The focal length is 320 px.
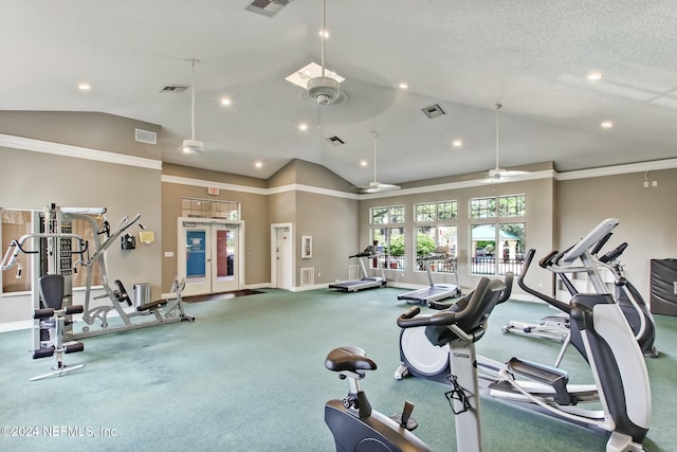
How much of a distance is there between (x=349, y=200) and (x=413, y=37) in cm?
749

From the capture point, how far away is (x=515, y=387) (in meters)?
2.77

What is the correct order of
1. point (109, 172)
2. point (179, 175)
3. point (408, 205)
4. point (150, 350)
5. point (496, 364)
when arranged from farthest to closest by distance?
1. point (408, 205)
2. point (179, 175)
3. point (109, 172)
4. point (150, 350)
5. point (496, 364)

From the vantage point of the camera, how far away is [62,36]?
11.8 ft

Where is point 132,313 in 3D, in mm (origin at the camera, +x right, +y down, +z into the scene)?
(-3328, 1420, 5254)

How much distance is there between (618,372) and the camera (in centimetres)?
221

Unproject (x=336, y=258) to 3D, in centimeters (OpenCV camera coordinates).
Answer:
(-5, 106, 1054)

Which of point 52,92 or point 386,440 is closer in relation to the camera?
point 386,440

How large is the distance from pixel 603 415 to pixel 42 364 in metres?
5.68

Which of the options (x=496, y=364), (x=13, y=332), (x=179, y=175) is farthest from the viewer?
(x=179, y=175)

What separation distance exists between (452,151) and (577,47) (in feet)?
15.5

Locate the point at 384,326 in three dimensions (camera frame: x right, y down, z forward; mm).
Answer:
(784, 1712, 5535)

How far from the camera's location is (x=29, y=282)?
565 centimetres

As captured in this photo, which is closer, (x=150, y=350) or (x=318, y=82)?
(x=318, y=82)

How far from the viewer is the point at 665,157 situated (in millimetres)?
6727

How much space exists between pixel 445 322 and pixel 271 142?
24.8 feet

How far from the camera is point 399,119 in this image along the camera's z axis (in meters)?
6.86

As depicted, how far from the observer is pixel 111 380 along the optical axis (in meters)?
3.43

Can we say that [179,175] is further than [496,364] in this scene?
Yes

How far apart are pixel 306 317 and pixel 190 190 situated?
16.4ft

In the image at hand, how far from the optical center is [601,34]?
9.75 ft

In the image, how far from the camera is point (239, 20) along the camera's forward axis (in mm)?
3814

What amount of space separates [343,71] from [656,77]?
157 inches
